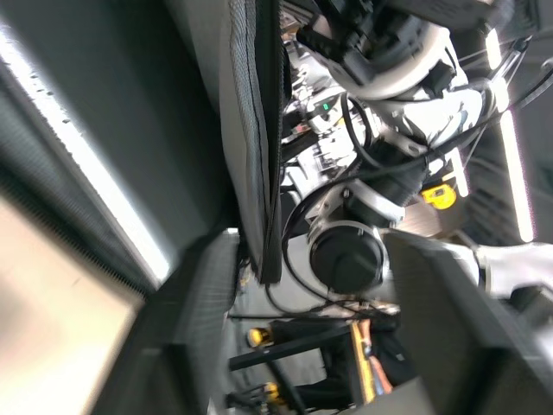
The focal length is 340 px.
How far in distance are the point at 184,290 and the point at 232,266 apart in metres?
0.03

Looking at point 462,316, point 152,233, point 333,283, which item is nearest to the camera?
point 462,316

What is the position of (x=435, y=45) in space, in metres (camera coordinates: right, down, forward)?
(0.093, -0.095, 0.199)

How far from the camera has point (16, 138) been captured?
11.4 centimetres

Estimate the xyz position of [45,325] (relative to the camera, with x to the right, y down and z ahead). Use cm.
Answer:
(-7.4, 3.8, 10.8)

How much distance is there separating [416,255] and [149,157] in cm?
15.4

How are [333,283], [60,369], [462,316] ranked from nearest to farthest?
[462,316], [60,369], [333,283]

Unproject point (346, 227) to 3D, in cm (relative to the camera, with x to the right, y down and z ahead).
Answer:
(5.9, 1.8, 28.7)

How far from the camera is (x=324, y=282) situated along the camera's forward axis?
0.30m

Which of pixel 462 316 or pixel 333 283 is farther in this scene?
pixel 333 283

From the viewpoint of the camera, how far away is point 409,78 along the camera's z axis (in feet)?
0.71

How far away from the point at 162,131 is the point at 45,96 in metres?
0.08

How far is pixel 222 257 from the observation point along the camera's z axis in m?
0.09

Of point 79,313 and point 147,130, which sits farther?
point 147,130

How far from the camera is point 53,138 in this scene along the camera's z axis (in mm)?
128

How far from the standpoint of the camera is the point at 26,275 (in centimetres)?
10.6

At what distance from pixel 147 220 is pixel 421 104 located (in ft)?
0.70

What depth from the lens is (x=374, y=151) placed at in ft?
1.00

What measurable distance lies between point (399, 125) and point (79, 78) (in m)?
0.23

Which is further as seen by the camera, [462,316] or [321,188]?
[321,188]

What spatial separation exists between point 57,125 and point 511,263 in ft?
1.23

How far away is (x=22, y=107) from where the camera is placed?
118 mm

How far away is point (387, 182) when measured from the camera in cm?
29.6
